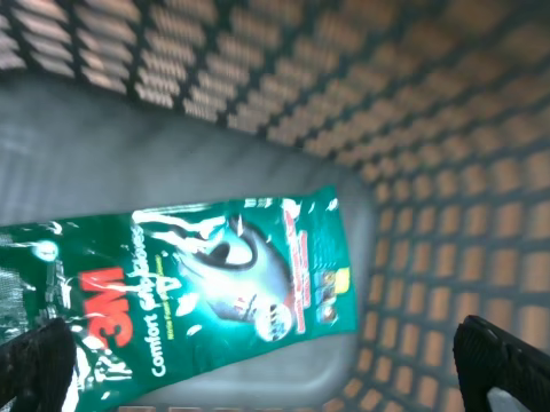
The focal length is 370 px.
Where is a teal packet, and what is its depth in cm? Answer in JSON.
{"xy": [188, 286], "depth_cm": 29.1}
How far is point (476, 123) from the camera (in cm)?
24.7
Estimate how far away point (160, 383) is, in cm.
27.8
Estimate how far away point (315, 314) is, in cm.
33.7
